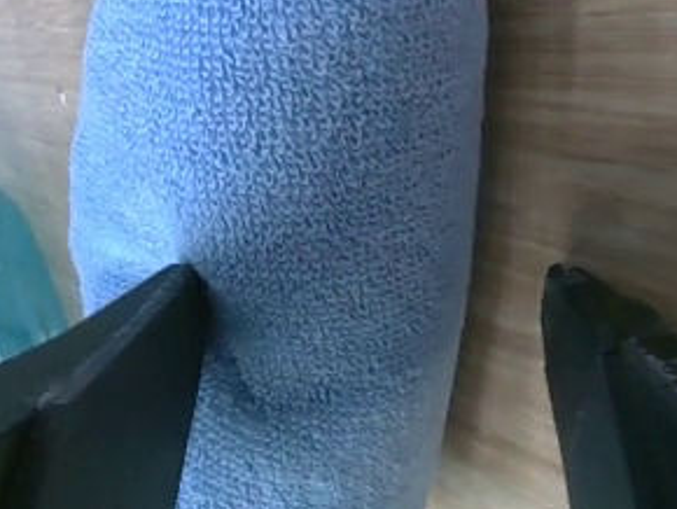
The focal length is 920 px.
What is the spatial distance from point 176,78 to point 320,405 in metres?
0.056

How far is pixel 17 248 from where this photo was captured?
0.465m

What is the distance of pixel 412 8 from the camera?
0.401ft

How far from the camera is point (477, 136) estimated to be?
0.470 feet

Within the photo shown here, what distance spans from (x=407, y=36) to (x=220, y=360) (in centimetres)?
6.1

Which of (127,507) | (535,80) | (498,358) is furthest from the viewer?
(498,358)

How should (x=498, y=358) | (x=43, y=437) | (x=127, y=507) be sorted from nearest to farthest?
1. (x=43, y=437)
2. (x=127, y=507)
3. (x=498, y=358)

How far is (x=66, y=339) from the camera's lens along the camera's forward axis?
0.365 feet

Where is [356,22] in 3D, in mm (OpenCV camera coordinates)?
(2, -31, 122)

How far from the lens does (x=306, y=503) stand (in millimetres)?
156

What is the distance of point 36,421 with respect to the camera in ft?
0.291

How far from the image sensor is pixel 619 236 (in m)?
0.136

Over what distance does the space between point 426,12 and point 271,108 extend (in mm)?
25

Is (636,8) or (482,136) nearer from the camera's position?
(636,8)

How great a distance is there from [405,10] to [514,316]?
0.065m

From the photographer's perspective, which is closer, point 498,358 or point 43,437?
point 43,437

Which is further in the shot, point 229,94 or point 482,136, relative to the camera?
point 482,136

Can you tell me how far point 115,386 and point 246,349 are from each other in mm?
39

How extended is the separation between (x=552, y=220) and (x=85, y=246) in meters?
0.083

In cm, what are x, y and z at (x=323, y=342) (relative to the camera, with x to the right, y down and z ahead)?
(-0.2, 1.3, 14.4)

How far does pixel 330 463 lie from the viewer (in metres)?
0.153

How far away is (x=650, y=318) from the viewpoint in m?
0.120

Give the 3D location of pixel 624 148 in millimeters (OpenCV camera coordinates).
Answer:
(42, -15, 130)
